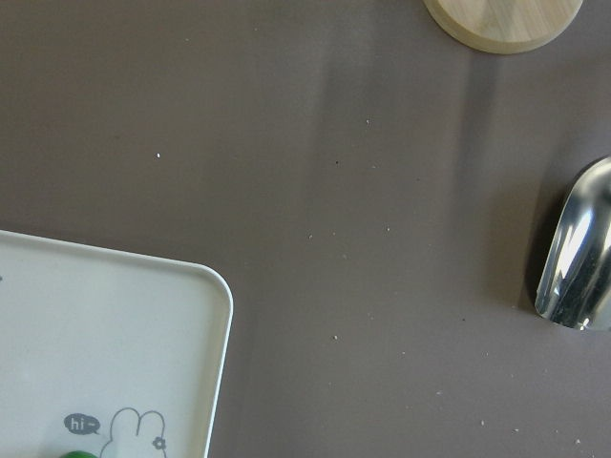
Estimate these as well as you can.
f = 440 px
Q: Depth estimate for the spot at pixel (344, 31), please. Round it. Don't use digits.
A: thirty-eight centimetres
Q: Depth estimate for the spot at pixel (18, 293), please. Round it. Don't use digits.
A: thirty-six centimetres
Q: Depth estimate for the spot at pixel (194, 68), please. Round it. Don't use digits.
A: thirty-eight centimetres
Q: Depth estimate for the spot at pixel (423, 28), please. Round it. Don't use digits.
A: thirty-eight centimetres
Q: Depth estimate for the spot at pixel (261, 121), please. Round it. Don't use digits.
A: thirty-seven centimetres
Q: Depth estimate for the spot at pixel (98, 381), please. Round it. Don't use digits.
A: thirty-five centimetres
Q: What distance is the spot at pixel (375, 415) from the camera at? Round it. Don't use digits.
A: thirty-six centimetres
